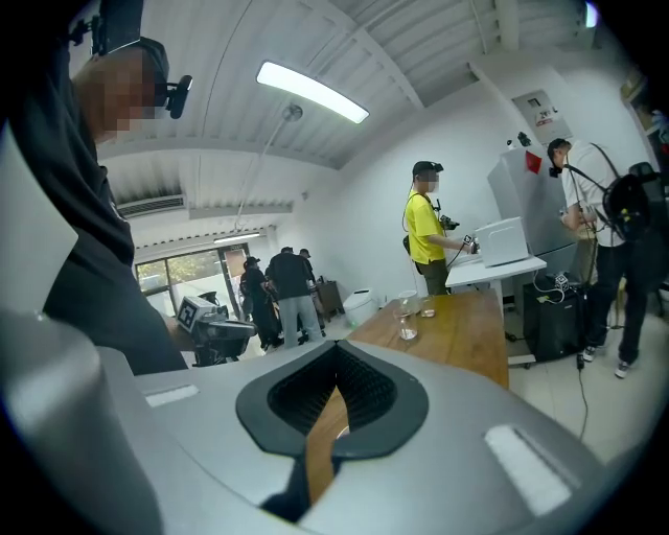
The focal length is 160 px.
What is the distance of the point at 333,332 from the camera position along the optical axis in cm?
241.5

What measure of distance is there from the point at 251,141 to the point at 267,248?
375.7 cm

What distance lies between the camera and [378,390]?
0.068m

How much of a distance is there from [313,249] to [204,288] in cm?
336.4

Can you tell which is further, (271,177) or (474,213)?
(271,177)

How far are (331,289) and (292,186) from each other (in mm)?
2309

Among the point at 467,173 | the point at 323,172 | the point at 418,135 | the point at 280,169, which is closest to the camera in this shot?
the point at 467,173

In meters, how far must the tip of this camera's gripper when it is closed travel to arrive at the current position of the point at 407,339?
0.528

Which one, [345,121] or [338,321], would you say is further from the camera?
[338,321]

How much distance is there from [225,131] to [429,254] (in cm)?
250.0

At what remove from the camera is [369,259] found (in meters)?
2.595

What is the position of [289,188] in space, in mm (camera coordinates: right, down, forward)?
(-1042, -1542, 3117)

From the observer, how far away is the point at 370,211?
2.397 meters

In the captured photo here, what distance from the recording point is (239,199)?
2814 millimetres

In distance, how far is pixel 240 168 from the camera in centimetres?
201.7

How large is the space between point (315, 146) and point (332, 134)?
342 millimetres

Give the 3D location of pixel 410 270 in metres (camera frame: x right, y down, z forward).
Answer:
(1.012, 0.124, 2.120)

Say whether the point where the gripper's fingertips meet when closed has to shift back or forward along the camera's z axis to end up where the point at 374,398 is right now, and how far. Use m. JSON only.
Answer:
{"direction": "back", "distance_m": 0.038}

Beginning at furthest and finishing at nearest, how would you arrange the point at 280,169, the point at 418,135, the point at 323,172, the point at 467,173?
the point at 323,172, the point at 280,169, the point at 418,135, the point at 467,173

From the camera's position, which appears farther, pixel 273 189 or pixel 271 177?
pixel 273 189

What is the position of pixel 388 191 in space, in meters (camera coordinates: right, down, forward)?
(0.717, -0.999, 2.119)

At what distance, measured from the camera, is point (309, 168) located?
266.4 cm

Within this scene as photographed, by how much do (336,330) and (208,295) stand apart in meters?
1.940

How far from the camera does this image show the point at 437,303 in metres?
0.696

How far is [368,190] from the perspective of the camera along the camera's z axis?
7.675 feet

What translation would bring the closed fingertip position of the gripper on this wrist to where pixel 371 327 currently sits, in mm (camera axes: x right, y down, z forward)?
(164, 260, 603)

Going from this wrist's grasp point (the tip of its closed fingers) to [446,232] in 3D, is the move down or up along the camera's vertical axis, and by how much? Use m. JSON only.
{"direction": "up", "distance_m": 0.403}
